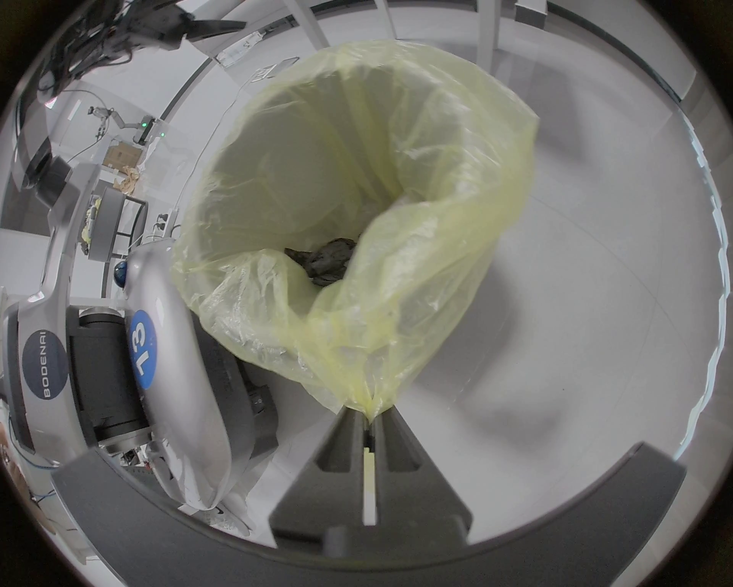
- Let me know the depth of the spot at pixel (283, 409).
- around 0.376 m
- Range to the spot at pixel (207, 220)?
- around 0.130 m
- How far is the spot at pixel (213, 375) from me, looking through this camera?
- around 0.179 m
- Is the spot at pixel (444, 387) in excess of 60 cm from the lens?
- no
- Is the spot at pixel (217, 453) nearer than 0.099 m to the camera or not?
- no
